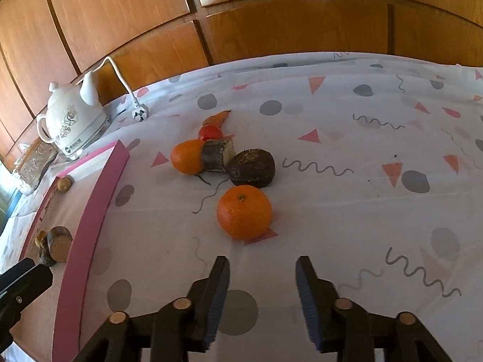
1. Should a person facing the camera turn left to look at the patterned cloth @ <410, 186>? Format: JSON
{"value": "yes"}
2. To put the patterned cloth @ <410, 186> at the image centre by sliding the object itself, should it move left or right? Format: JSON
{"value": "left"}
